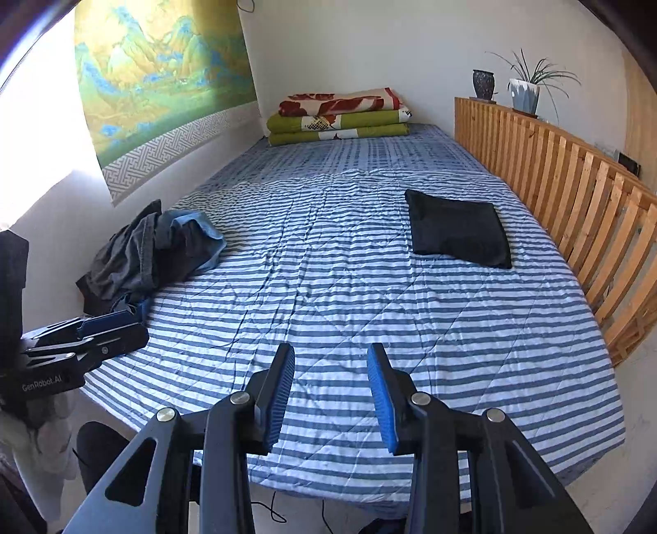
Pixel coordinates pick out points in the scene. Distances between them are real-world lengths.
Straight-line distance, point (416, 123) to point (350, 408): 1975mm.
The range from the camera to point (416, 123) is 1563mm.
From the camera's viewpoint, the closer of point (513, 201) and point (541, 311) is point (541, 311).
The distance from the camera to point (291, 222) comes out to 648mm.
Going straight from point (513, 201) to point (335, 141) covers 1079mm.
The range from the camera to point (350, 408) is 295mm.
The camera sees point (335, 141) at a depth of 1330mm.
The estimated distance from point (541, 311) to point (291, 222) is 613mm.
